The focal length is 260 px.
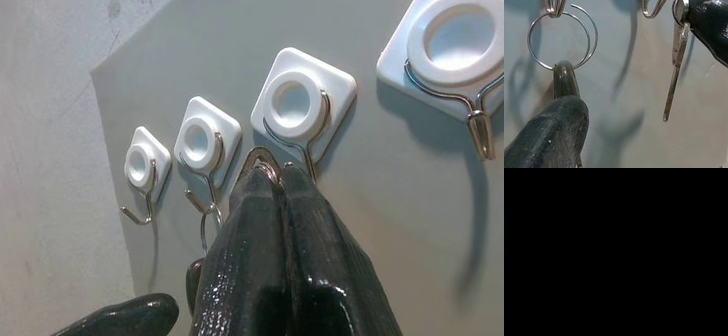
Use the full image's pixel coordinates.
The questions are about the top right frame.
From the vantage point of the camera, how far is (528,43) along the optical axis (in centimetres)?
13.4

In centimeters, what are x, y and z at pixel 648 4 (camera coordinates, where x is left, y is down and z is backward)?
(-2.3, -5.5, -17.6)

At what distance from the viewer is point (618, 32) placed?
169 millimetres

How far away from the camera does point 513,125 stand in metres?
0.14

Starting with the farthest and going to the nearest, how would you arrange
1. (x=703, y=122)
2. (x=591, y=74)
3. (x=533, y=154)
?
(x=703, y=122)
(x=591, y=74)
(x=533, y=154)

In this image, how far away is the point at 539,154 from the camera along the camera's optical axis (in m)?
0.06

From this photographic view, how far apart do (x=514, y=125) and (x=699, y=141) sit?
0.573 ft

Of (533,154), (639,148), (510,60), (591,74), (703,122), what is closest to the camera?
(533,154)

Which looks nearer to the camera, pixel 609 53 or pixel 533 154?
pixel 533 154

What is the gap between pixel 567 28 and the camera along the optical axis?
14.8 centimetres

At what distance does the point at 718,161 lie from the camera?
0.28 m

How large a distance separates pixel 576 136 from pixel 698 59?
0.527ft

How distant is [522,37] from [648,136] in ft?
0.39

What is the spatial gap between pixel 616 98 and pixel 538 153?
0.377ft

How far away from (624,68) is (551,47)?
0.05m

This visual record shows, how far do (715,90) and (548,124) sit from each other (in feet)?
0.67

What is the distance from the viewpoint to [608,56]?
0.17m

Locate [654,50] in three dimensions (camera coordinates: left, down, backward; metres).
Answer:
(-0.030, -0.025, -0.189)

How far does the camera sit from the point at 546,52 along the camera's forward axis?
0.473 ft

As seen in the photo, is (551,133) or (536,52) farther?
(536,52)

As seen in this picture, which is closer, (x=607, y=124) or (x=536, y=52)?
(x=536, y=52)

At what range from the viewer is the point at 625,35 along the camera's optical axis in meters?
0.17

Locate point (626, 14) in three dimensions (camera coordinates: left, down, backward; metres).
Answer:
(-0.007, -0.046, -0.169)
